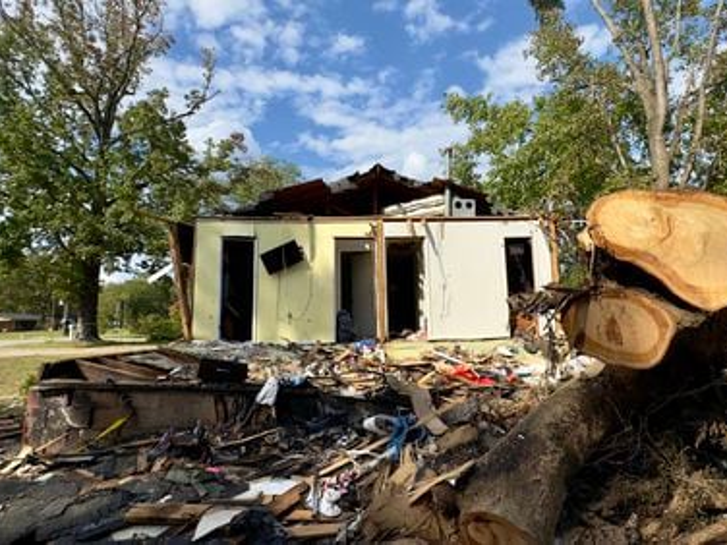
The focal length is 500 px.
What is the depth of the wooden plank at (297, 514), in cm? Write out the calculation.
Edge pixels: (283, 518), (314, 517)
Real size ≈ 20.2 cm
Size in the image = √((314 − 283)² + (518 − 517)²) = 31 px
Depth = focal length × real size ÷ size in the image = 500 × 20.2 ÷ 31 = 325.8 cm
